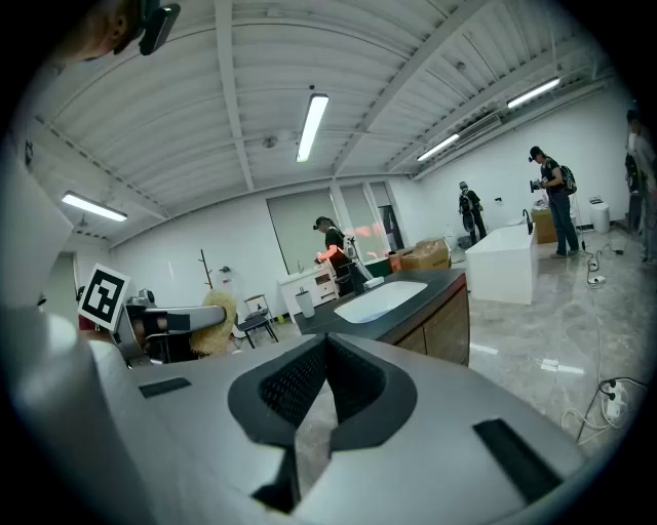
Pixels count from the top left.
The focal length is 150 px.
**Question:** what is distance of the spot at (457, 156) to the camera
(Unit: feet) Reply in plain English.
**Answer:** From where the picture was taken, the spot at (457, 156) is about 9.8 ft away.

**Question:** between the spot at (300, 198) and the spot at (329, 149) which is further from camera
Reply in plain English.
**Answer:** Depth comparison of the spot at (300, 198) and the spot at (329, 149): the farther is the spot at (300, 198).

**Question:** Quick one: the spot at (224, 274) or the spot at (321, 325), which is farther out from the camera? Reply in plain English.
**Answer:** Depth comparison of the spot at (321, 325) and the spot at (224, 274): the farther is the spot at (224, 274).

